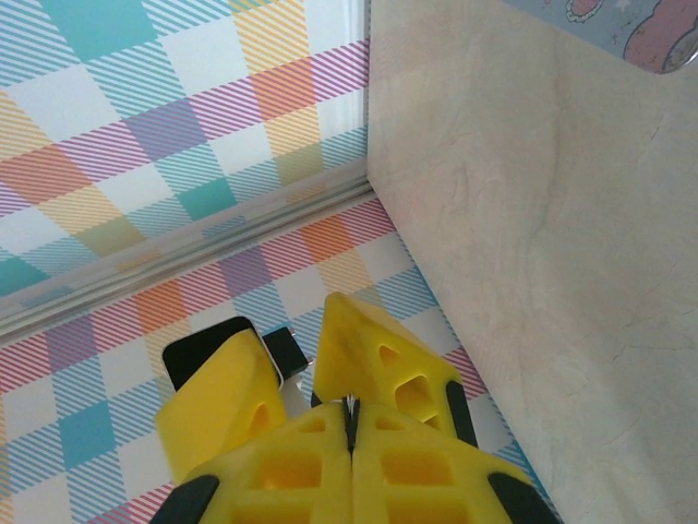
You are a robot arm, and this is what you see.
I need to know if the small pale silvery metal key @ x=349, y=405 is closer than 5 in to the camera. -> yes
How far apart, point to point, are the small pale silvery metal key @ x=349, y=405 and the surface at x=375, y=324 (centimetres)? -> 2.4 cm
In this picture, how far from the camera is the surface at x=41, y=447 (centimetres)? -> 73.4 cm
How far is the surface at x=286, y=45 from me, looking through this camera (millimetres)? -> 555 mm
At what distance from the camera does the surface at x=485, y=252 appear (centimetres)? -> 49.8 cm
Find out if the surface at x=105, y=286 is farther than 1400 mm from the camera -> no
